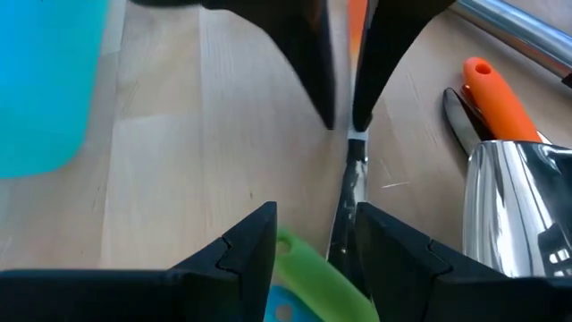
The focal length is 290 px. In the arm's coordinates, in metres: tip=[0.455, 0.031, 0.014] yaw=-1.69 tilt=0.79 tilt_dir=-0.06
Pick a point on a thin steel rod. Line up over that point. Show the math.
Thin steel rod: at (348, 191)
Where the gripper would land: (314, 226)
Offset right in the image ≈ 0.015 m
Offset up in the image ≈ 0.014 m
Image right, in the arm's axes = (cos(yaw), sin(yaw)) = (cos(-1.69), sin(-1.69)) = (-0.119, -0.993)
Image up, in the arm's axes = (-sin(yaw), cos(yaw)) = (0.993, -0.119)
Move = offset right × image right + offset up × image up = 0.015 × (-0.119, -0.993) + 0.014 × (0.993, -0.119) = (0.012, -0.017) m
Goal = tip + move = (0.455, 0.031) + (0.012, -0.017) = (0.467, 0.014) m
Length of the move = √(0.012² + (-0.017)²) = 0.021 m
Lined up to begin with (within 0.02 m)? 0.021 ≥ 0.02, so no
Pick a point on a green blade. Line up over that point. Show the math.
Green blade: at (313, 272)
Where the gripper would land: (314, 226)
Offset right in the image ≈ -0.002 m
Offset up in the image ≈ -0.020 m
Image right, in the arm's axes = (cos(yaw), sin(yaw)) = (cos(-1.69), sin(-1.69)) = (-0.119, -0.993)
Image up, in the arm's axes = (-sin(yaw), cos(yaw)) = (0.993, -0.119)
Move = offset right × image right + offset up × image up = -0.002 × (-0.119, -0.993) + (-0.020) × (0.993, -0.119) = (-0.020, 0.004) m
Goal = tip + move = (0.455, 0.031) + (-0.020, 0.004) = (0.435, 0.035) m
Length of the move = √((-0.020)² + 0.004²) = 0.02040 m
Lined up to begin with (within 0.02 m)? 0.02040 ≥ 0.02, so no
